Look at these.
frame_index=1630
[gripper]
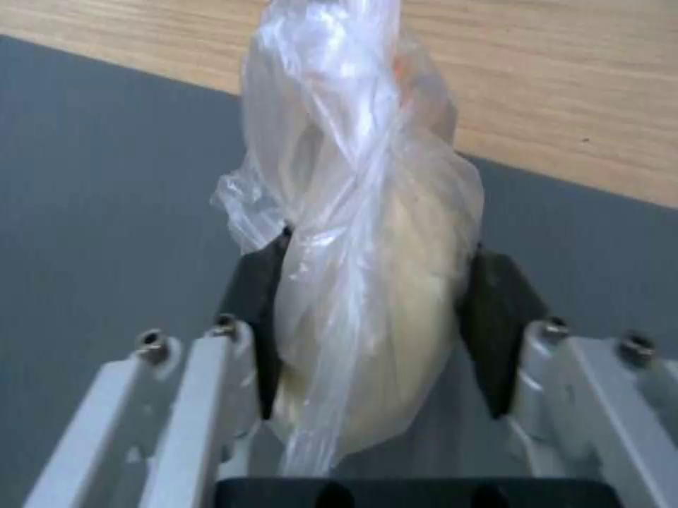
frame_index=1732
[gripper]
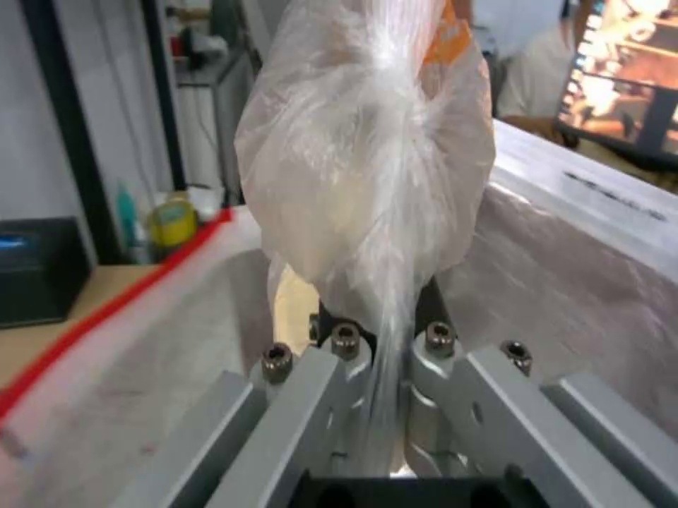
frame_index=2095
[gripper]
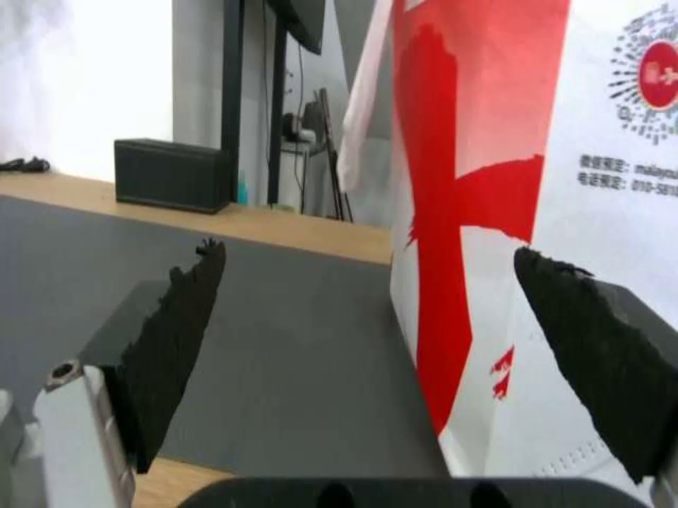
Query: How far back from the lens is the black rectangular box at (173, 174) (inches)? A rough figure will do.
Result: 27
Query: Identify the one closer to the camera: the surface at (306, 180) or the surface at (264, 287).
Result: surface at (264, 287)
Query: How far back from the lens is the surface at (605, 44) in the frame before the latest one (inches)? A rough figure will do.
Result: 38
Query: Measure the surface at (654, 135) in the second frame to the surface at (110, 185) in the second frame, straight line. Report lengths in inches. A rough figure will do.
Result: 61
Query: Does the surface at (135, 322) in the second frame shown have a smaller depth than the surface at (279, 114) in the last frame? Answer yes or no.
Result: Yes.
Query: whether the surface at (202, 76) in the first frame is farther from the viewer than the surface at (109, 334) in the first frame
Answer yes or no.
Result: Yes.
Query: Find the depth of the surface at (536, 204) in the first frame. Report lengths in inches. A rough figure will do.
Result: 7
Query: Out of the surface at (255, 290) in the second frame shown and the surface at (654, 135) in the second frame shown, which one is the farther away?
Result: surface at (654, 135) in the second frame shown
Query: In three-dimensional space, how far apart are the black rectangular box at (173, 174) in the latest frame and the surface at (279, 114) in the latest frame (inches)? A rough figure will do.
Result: 32
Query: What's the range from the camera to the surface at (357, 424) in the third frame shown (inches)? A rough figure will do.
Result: 11
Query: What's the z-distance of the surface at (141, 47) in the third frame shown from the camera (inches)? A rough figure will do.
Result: 32
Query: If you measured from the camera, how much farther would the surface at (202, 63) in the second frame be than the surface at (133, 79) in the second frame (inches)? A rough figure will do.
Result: 23
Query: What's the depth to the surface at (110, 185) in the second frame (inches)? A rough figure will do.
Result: 39
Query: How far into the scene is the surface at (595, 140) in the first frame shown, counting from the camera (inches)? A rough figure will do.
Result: 8
